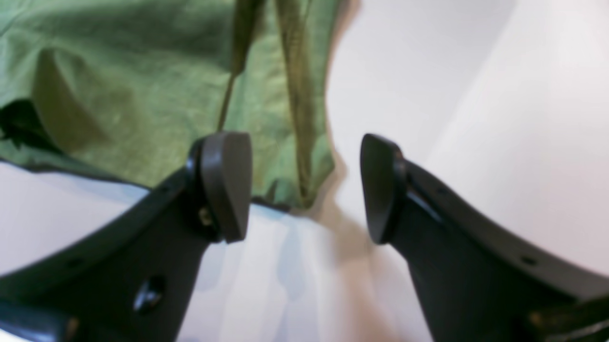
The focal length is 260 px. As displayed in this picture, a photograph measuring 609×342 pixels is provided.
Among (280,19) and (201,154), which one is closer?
(201,154)

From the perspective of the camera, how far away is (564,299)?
4.2 cm

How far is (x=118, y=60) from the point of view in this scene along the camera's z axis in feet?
0.534

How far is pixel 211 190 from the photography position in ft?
0.266

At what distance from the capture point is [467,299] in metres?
0.061

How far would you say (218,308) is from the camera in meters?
0.167

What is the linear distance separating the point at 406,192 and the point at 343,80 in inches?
4.70

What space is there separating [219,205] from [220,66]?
112 mm

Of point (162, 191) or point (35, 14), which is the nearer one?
point (162, 191)

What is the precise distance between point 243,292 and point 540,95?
25.0 centimetres

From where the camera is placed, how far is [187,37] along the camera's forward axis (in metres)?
0.153

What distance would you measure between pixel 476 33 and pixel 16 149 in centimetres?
32.0

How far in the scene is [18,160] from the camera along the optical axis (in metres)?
0.163

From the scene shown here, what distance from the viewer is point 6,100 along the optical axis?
0.131m

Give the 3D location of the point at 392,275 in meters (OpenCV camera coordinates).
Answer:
(0.059, 0.070, 0.175)

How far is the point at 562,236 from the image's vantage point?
0.182 m

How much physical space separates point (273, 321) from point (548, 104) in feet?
0.807

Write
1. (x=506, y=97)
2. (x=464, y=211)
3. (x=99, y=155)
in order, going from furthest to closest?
(x=506, y=97), (x=99, y=155), (x=464, y=211)

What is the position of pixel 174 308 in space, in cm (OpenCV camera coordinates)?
(-3.8, 4.0, 7.6)

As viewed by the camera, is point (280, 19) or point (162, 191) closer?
point (162, 191)

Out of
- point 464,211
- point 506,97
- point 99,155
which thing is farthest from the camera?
point 506,97

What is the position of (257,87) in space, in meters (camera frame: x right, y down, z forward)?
(-0.028, -0.049, 0.153)
